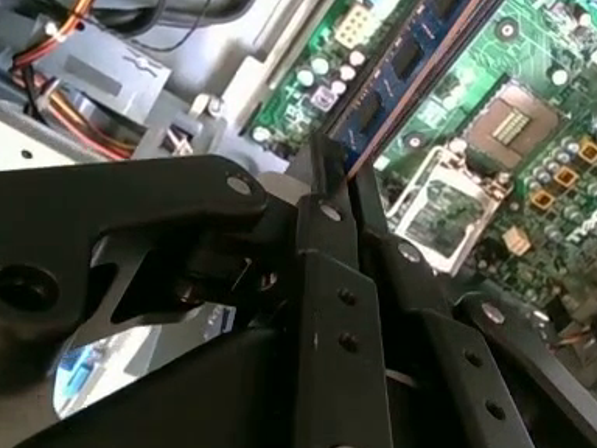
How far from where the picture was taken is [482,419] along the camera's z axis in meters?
0.078

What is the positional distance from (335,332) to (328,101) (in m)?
0.248

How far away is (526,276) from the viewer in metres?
0.384

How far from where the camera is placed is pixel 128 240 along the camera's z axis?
0.089m

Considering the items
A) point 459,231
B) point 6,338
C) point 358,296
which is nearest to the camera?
point 6,338

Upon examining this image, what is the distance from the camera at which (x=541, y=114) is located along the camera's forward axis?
32.3 cm

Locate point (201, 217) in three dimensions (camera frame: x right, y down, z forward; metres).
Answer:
(-0.016, -0.001, 0.100)

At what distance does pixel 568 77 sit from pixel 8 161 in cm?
26.8

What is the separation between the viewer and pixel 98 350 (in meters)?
0.230

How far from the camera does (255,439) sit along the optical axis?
0.235ft

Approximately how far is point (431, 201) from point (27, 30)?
0.228 meters

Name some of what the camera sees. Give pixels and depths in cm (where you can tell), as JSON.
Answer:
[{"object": "green motherboard", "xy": [590, 24], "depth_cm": 29.7}, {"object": "ram", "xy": [418, 50]}]

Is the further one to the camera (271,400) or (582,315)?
(582,315)

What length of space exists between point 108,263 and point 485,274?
329 millimetres

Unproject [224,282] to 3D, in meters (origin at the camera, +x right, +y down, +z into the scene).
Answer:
(-0.013, 0.010, 0.110)

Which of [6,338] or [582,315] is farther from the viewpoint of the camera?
[582,315]

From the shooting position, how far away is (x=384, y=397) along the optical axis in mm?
76

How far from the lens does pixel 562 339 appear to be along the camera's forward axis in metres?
0.370
